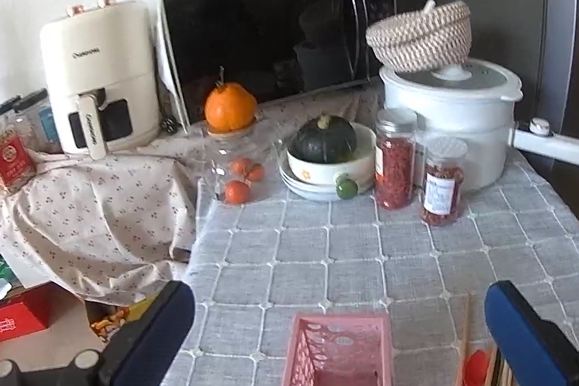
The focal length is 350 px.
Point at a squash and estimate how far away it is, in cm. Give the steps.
Pixel: (326, 138)
Opposite edges: (294, 136), (356, 143)
Size in pixels = √((356 − 294)² + (143 − 136)²) = 62 px
Real size ≈ 9.9 cm
Depth = focal length × real size / size in pixels = 350 × 9.9 / 62 = 55.9 cm
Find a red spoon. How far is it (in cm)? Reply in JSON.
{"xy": [476, 364], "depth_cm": 29.4}
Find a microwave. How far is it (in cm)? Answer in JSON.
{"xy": [286, 29], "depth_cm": 56.8}
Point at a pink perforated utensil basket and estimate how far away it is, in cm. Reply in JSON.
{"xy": [336, 380], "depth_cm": 30.3}
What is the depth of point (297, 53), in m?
0.603
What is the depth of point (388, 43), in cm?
47.9
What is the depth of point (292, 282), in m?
0.417
